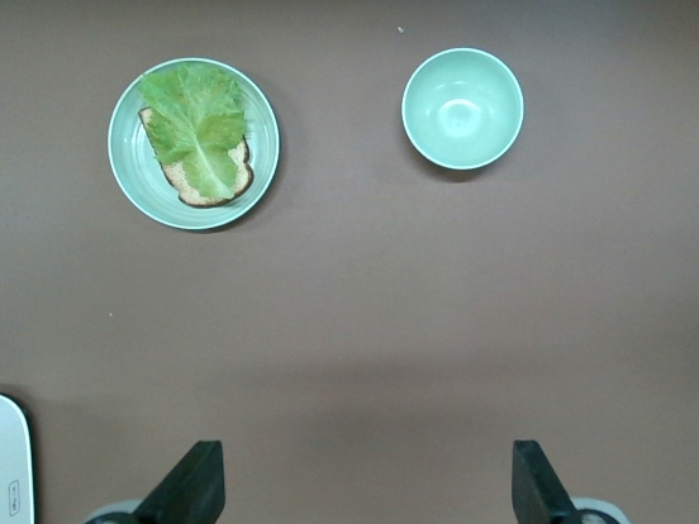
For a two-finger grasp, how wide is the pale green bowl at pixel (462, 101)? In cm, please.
around 13.6 cm
